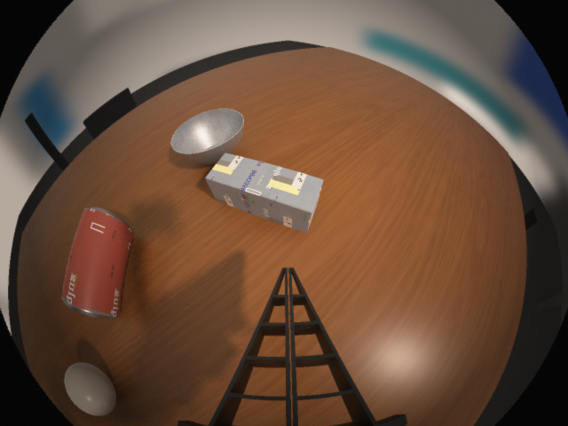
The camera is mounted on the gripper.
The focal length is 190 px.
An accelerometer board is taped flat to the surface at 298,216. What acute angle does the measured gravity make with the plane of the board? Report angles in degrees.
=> approximately 0°
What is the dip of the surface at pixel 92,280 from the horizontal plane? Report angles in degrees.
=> approximately 54°
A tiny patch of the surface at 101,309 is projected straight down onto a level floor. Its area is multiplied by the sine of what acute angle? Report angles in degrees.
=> approximately 14°
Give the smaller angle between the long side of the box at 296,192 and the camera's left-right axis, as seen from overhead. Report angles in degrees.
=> approximately 22°
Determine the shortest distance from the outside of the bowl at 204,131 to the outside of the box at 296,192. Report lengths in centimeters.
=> approximately 0.8 centimeters
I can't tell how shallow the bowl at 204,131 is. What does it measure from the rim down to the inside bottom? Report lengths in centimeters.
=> approximately 4.6 centimeters
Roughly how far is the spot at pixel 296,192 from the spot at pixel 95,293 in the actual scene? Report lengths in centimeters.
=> approximately 21.8 centimeters
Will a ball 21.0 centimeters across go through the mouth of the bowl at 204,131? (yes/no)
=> no
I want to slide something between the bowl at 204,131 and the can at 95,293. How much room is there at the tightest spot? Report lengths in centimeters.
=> approximately 10.0 centimeters
